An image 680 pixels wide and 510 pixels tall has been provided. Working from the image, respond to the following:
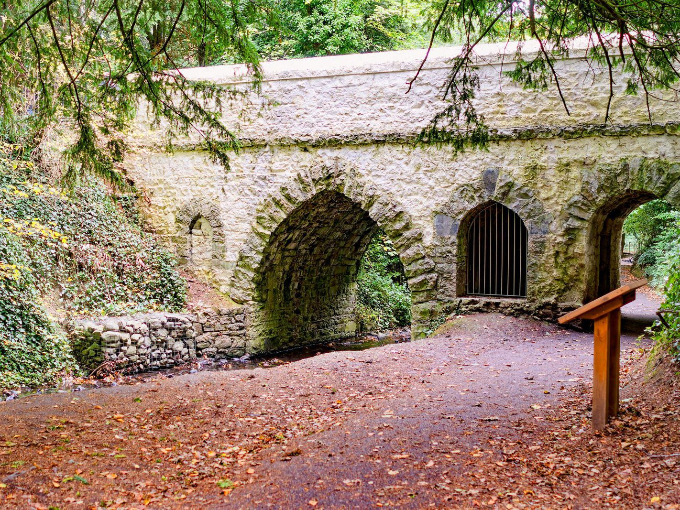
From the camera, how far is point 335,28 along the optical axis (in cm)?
1596

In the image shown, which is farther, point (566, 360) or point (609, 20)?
point (566, 360)

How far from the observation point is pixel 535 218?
9.28m

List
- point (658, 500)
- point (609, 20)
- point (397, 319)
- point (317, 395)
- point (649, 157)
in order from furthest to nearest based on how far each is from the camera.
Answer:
point (397, 319) > point (649, 157) > point (317, 395) > point (609, 20) > point (658, 500)

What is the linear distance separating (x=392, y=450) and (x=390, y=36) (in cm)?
1492

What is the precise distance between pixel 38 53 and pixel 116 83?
675 millimetres

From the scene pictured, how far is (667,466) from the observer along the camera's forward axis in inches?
129

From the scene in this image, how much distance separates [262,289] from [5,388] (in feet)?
16.5

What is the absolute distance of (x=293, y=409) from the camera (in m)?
5.53

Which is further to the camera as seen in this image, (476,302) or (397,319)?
(397,319)

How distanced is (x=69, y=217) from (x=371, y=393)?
19.9ft

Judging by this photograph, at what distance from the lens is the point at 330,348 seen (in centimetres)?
1199

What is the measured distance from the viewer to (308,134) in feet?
33.6

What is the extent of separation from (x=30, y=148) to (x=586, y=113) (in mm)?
8796

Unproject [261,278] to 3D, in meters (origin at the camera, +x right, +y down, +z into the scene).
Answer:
(-1.43, 0.44, 10.92)

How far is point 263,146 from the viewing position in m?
10.5

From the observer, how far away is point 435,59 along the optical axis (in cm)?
955

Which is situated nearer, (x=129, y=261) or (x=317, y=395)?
(x=317, y=395)

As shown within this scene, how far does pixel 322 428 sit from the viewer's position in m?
4.80

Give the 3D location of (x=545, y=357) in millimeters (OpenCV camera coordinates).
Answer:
(2501, 1252, 7281)

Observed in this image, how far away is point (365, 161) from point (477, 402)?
5.72 m

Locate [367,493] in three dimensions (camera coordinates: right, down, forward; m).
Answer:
(0.15, 1.32, 3.31)

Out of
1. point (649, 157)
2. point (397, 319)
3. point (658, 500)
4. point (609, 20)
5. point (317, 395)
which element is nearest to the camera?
point (658, 500)
